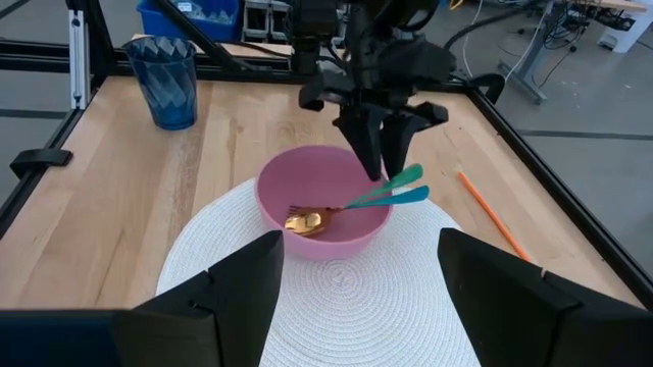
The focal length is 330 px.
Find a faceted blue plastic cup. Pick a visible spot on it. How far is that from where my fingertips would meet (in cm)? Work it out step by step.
Where the fingertips would meet: at (360, 241), depth ≈ 10.9 cm
Faceted blue plastic cup: at (159, 55), depth ≈ 48.0 cm
Forward = object depth − fingertip depth = 48.0 − 10.9 = 37.1 cm
Right of the fingertips ≈ -25.8 cm
Down from the fingertips ≈ -20.9 cm
Distance = √(forward² + right² + down²) = √(37.1² + (-25.8)² + (-20.9)²) = 49.8 cm
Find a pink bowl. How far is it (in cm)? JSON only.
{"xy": [313, 176], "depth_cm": 42.3}
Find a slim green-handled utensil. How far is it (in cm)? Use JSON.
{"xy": [411, 173], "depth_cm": 36.3}
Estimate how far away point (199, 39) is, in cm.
56.9
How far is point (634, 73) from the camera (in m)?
3.524
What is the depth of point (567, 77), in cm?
319.7
